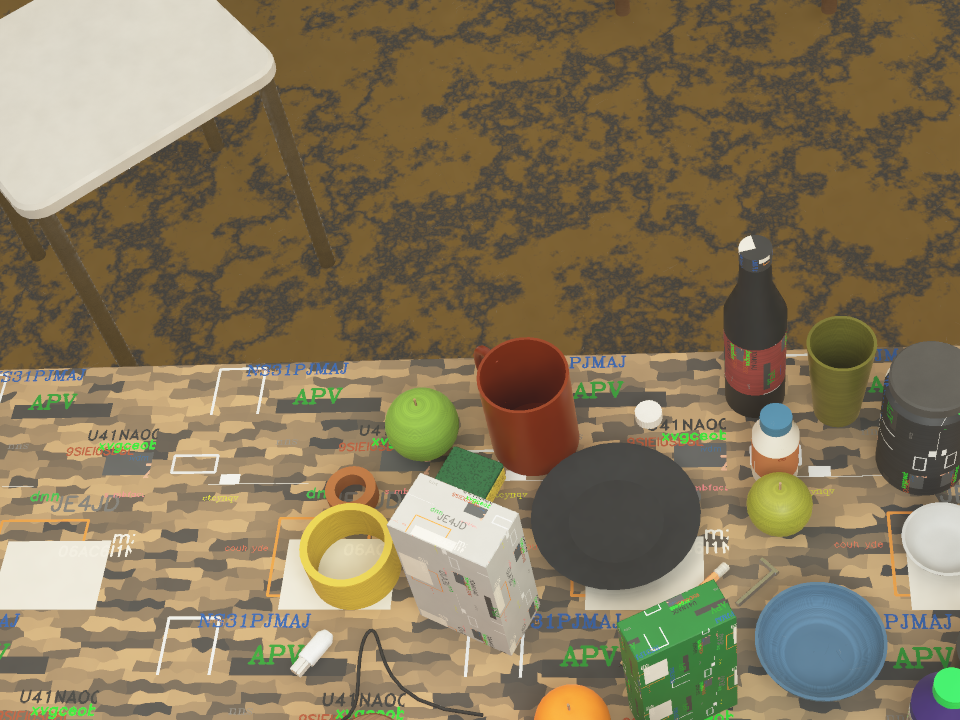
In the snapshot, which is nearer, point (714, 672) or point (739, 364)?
point (714, 672)

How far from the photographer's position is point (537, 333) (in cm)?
249.2

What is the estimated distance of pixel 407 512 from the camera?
133.9cm

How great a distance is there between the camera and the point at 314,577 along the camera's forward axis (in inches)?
57.46

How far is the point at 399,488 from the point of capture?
156.2 centimetres

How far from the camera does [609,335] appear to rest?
2469 millimetres

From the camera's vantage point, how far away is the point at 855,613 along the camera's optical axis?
4.568 feet

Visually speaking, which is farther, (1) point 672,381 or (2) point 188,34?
(2) point 188,34

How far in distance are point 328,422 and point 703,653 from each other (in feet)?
1.724

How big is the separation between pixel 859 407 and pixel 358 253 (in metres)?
1.293

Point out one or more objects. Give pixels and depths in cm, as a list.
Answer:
- box (465, 562): 131.1 cm

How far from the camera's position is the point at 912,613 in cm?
140.4

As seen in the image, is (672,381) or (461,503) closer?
(461,503)

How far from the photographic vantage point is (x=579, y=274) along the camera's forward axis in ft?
8.371

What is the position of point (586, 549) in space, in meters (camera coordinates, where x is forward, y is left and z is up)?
(1.486, -0.103, -0.183)

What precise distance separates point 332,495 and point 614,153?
131.5cm

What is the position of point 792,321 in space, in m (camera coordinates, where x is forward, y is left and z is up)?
(2.435, -0.494, 0.061)

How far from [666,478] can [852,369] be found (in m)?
0.210
